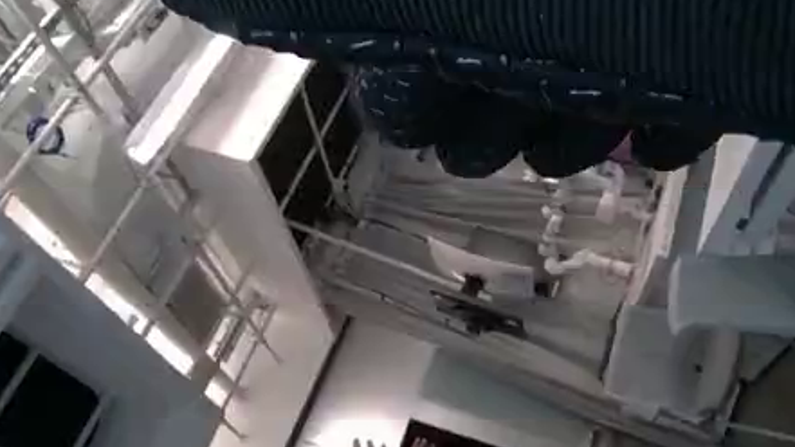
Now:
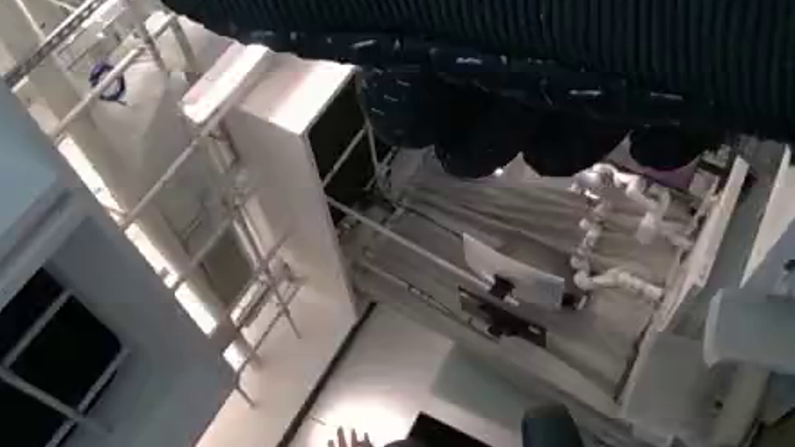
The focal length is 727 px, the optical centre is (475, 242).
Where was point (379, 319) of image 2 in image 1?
[357, 334]
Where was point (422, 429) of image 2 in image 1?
[418, 436]
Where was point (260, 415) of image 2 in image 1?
[250, 446]
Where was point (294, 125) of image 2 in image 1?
[243, 153]
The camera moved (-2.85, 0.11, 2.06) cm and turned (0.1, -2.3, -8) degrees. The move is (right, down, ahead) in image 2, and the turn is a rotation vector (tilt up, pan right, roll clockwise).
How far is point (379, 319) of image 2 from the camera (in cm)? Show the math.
In image 1: (357, 334)
Lens distortion: small
Corrected for the turn = (357, 334) rotated by (-0.1, 2.3, 8) degrees = (375, 320)
Disparity in x = 375 - 379 = -4 px, too small to triangulate
Depth ~ 492.1 cm
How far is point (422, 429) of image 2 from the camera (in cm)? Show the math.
In image 1: (418, 436)
Lens distortion: small
Corrected for the turn = (418, 436) rotated by (-0.1, 2.3, 8) degrees = (421, 429)
Disparity in x = 421 - 422 = -1 px, too small to triangulate
Depth ~ 445.7 cm
